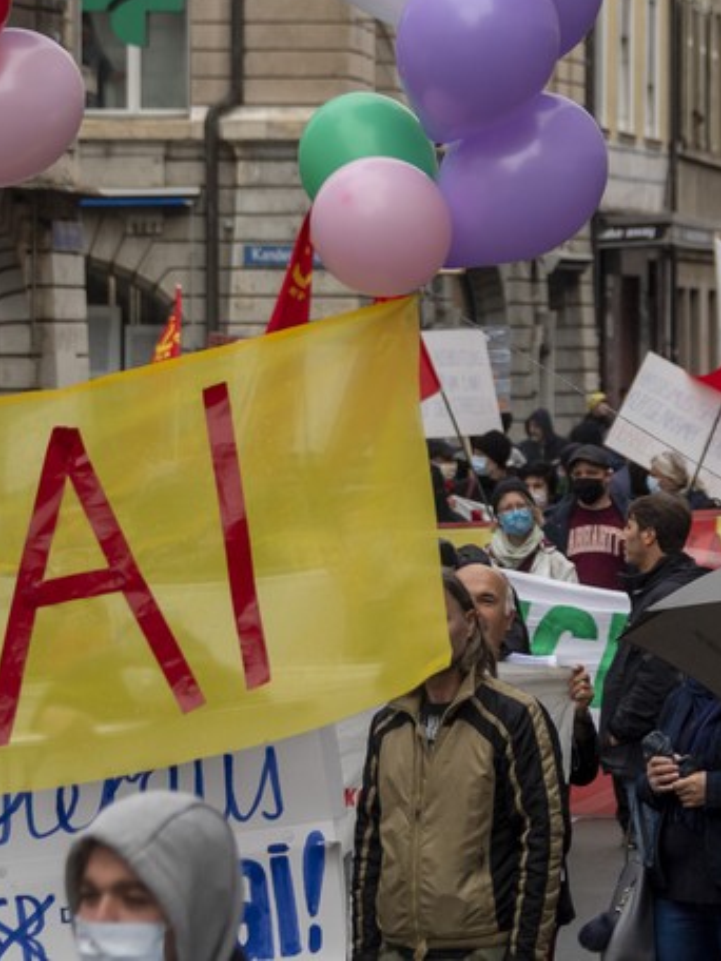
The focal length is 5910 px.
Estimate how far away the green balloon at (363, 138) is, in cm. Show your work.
Opposite edges: (297, 148), (436, 148)
Real size ≈ 34.8 cm
Size in pixels = 436 - 297 = 139 px
Distance = focal length · real size / size in pixels = 5910 · 34.8 / 139 = 1479.6 cm
